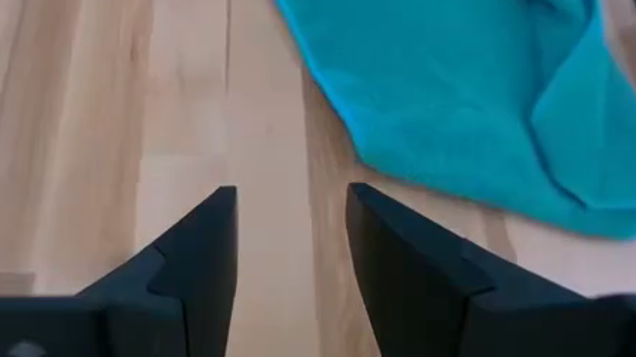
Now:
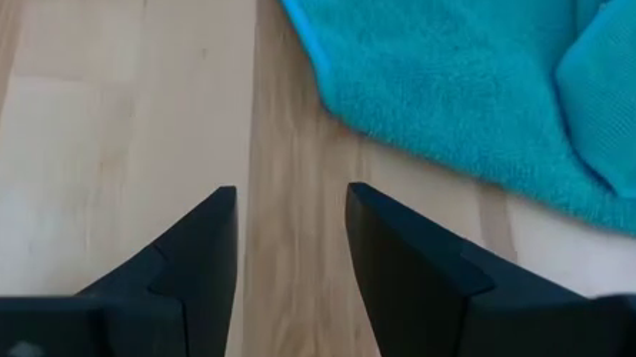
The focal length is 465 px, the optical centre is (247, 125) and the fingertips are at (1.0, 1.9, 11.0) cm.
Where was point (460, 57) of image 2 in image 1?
[456, 116]
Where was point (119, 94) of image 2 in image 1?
[215, 163]
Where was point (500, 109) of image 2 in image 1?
[490, 150]
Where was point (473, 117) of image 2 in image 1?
[470, 157]
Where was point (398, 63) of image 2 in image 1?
[409, 123]
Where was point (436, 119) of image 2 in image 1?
[442, 161]
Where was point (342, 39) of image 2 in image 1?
[366, 109]
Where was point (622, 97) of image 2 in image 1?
[581, 133]
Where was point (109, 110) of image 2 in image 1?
[210, 175]
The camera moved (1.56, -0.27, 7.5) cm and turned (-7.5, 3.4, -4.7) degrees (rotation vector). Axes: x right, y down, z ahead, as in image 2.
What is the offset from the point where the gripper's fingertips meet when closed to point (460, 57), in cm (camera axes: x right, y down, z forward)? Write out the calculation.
Same point in image 1: (456, 116)
Lens distortion: small
Without the rotation = (456, 116) rotated by (7.5, -3.4, 4.7) degrees = (428, 72)
Parallax in x = 428 - 460 = -32 px
Pixels from centre = 428 - 247 = 181 px
Depth = (focal length × move right - pixels from centre × move ahead) / parallax = (465 × 1.56 - 181 × 7.5) / (-32) = (725.4 - 1357.5) / (-32) = -632.1 / (-32) = 19.8 cm
Right of the camera = (x - centre x) × depth / focal length = (460 - 247) × 19.8 / 465 = 9.1 cm
Down from the camera = (y - centre y) × depth / focal length = (57 - 125) × 19.8 / 465 = -2.9 cm
Offset = (right, down, depth) - fingertips = (9.1, -2.9, 19.8) - (1.0, 1.9, 11.0) = (8.1, -4.8, 8.8) cm
Would the fingertips close on that exact spot? no
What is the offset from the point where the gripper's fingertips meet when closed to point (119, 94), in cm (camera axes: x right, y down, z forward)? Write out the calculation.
Same point in image 1: (215, 163)
Lens distortion: small
Without the rotation = (215, 163) rotated by (7.5, -3.4, 4.7) degrees = (187, 98)
Parallax in x = 187 - 119 = 68 px
Pixels from centre = 187 - 247 = -60 px
Depth = (focal length × move right - pixels from centre × move ahead) / parallax = (465 × 1.56 - (-60) × 7.5) / 68 = (725.4 - (-450)) / 68 = 1175.4 / 68 = 17.3 cm
Right of the camera = (x - centre x) × depth / focal length = (119 - 247) × 17.3 / 465 = -4.8 cm
Down from the camera = (y - centre y) × depth / focal length = (94 - 125) × 17.3 / 465 = -1.2 cm
Offset = (right, down, depth) - fingertips = (-4.8, -1.2, 17.3) - (1.0, 1.9, 11.0) = (-5.8, -3.1, 6.3) cm
Would the fingertips close on that exact spot? no
